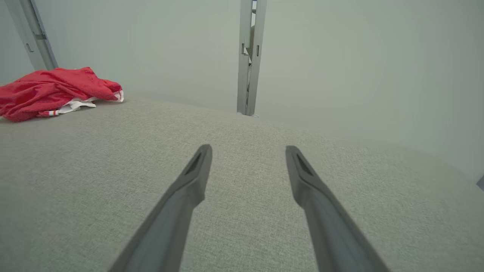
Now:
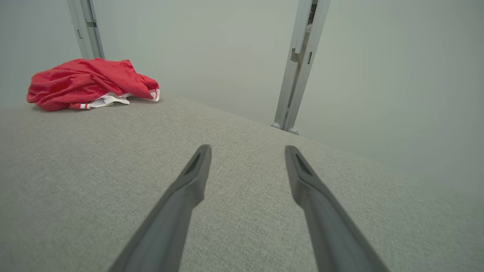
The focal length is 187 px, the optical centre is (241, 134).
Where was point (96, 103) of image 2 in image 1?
[64, 109]
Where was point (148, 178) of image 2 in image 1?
[124, 159]
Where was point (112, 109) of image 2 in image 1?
[80, 113]
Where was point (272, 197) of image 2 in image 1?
[227, 157]
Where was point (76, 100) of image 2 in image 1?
[44, 108]
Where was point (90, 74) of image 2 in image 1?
[54, 83]
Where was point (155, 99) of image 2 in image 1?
[119, 100]
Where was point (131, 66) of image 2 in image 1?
[92, 72]
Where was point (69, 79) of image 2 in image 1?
[34, 89]
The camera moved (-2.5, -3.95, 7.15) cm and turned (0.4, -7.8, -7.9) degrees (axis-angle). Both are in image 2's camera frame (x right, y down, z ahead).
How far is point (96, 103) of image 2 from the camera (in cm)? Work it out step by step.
Same point in image 1: (64, 109)
Lens distortion: too large to triangulate
Estimated depth ≈ 39.3 cm
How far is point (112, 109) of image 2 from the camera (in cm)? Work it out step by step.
Same point in image 1: (80, 113)
Lens distortion: too large to triangulate
Estimated depth ≈ 38.5 cm
